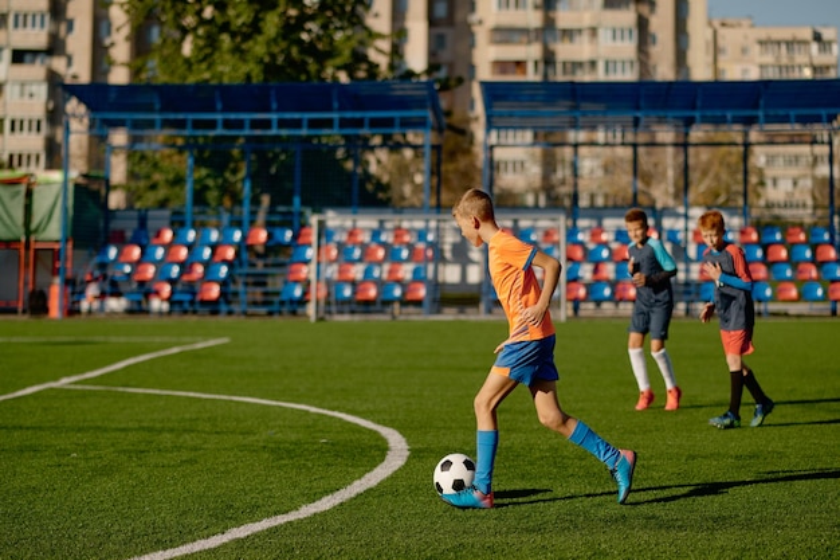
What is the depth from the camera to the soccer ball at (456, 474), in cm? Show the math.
Edge pixels: (453, 453), (453, 493)
Real size parallel to the image plane ≈ 20.1 cm
Apparent size = 493 − 453 = 40 px
Focal length ≈ 1030 px
Distance = focal length × real size / apparent size = 1030 × 20.1 / 40 = 517.6 cm
